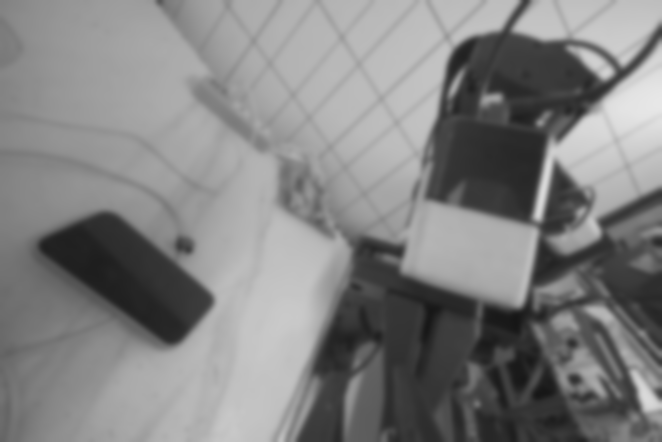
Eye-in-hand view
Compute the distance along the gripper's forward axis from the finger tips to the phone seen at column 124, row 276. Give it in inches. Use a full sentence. Along the tool axis, the phone seen at column 124, row 276 sits beyond the tool tip by 6.2 in.
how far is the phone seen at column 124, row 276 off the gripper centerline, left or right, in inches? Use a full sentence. The side-to-side move that centers the gripper on the phone seen at column 124, row 276 is 9.6 in left.
